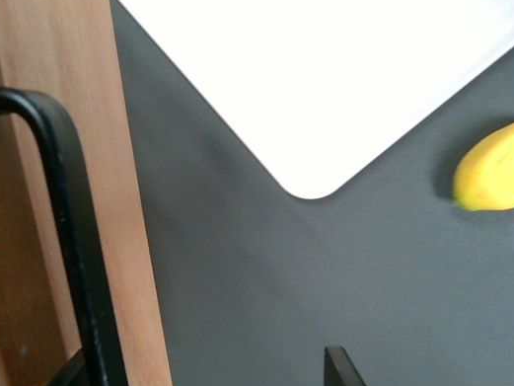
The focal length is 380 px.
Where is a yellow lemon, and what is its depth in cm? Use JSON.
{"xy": [498, 176], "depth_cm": 29.0}
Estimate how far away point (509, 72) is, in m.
0.304
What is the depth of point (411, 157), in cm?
33.7
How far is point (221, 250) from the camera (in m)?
0.405
